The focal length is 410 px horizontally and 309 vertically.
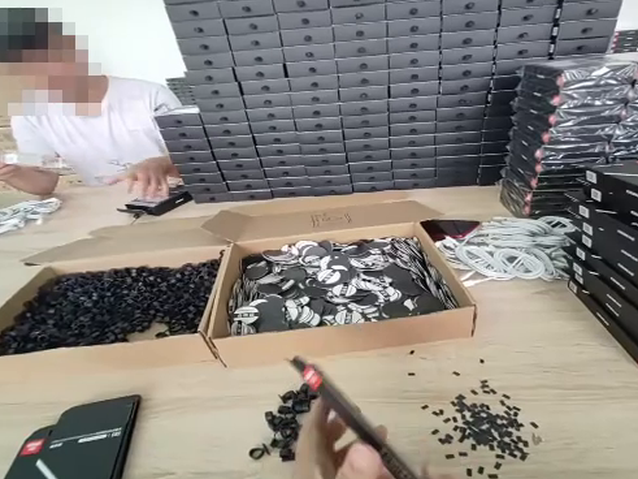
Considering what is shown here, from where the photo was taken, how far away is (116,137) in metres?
1.272

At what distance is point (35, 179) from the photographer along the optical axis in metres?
1.145

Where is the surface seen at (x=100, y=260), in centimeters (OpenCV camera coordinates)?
(-37.8, 5.0, 75.0)

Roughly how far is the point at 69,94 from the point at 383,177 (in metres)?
0.786

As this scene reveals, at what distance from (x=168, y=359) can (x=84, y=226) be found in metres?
0.656

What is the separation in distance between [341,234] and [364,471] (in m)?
0.524

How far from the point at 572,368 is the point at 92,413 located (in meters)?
0.527

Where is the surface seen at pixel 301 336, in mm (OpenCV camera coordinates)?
(-20, 158, 505)

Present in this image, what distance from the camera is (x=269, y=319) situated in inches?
20.91

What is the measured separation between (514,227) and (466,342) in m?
0.309

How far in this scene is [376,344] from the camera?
1.632 feet

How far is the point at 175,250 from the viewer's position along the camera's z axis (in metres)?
0.766

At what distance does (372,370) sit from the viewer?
46.6 cm

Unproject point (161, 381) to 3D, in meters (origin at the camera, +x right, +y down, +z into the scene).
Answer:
(-0.184, 0.222, 0.497)

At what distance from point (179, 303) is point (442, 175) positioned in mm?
675

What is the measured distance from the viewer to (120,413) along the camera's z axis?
45.0 centimetres

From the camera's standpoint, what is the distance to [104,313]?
61.8 centimetres

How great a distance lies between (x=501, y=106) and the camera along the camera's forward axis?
818 mm
